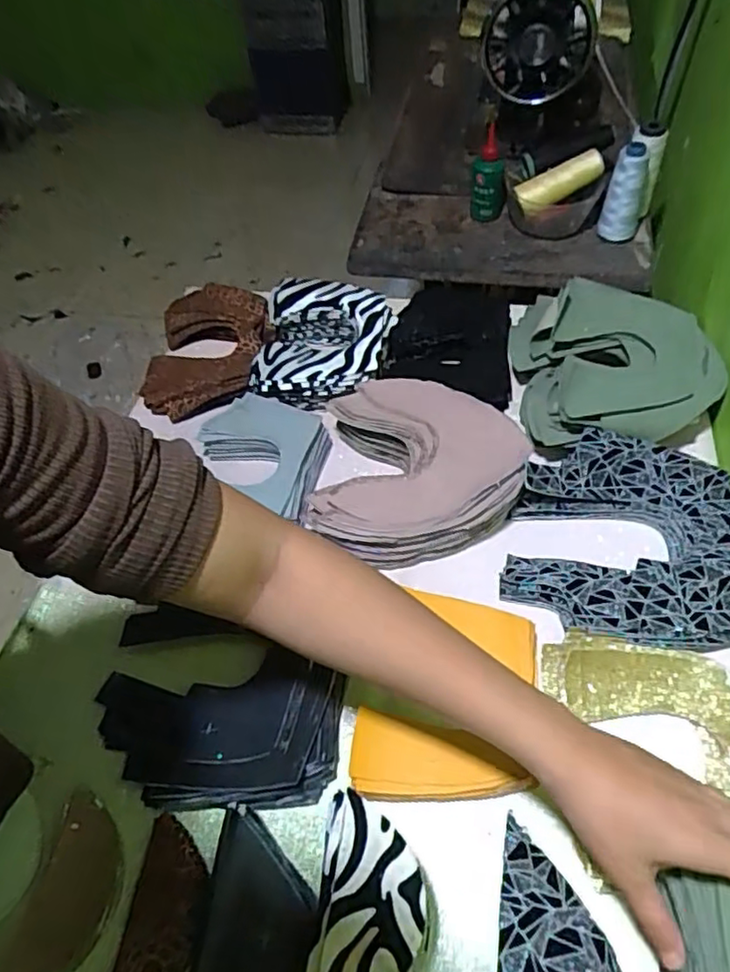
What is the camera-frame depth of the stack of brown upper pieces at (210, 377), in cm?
72.3
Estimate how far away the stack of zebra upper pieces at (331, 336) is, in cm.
69.0
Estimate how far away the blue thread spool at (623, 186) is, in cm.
79.5
